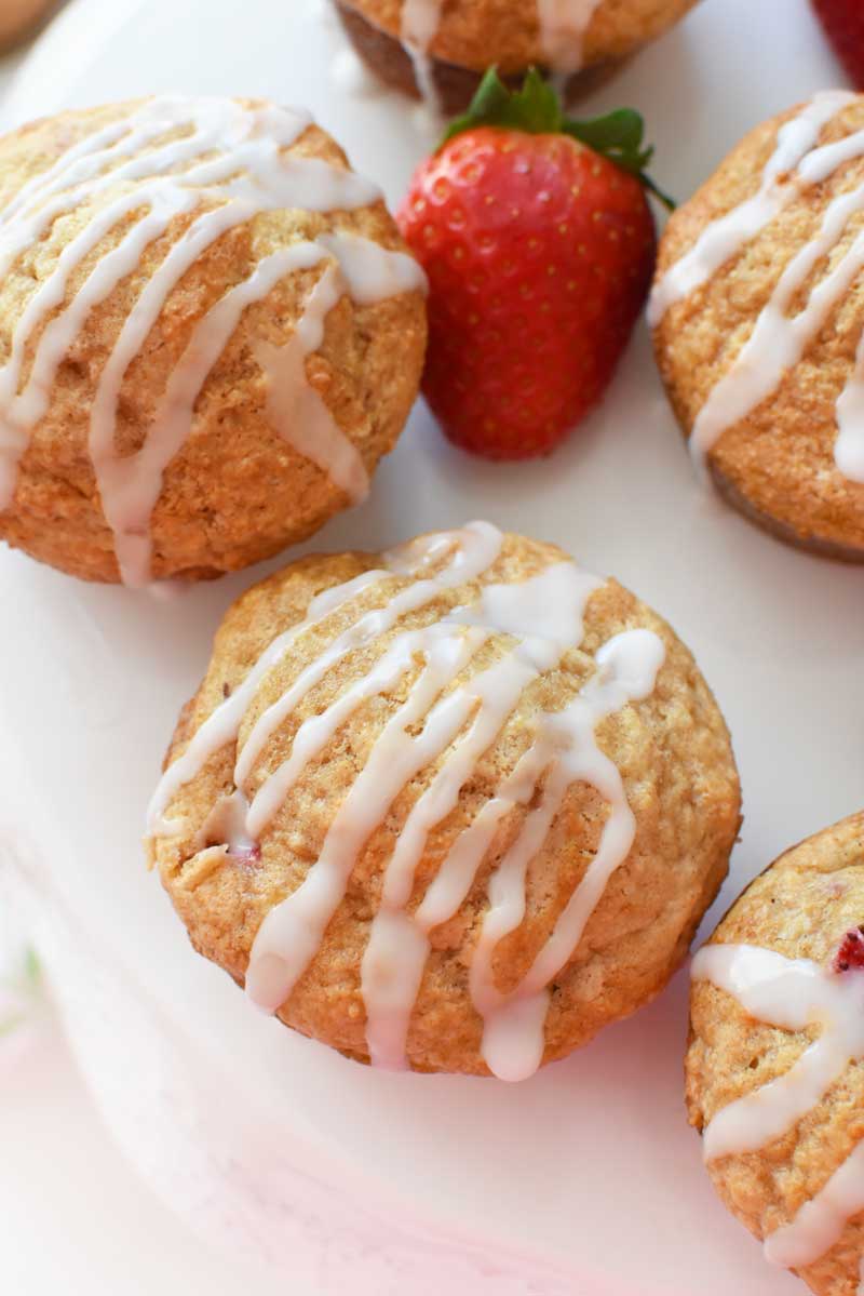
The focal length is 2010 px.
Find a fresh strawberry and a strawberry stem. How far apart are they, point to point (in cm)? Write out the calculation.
Fresh strawberry: pixel (530, 265), depth ≈ 25.4 cm
Strawberry stem: pixel (553, 122), depth ≈ 25.8 cm
Gap across the image ≈ 1.9 cm
Depth gap = 25.8 - 25.4 = 0.4 cm
Total distance = √(gap across the image² + depth gap²) = √(1.9² + 0.4²) = 1.9 cm
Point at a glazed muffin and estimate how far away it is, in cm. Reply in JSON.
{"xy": [448, 802], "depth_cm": 22.7}
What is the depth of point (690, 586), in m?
0.267
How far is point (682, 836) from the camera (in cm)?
23.6
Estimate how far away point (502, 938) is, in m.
0.228
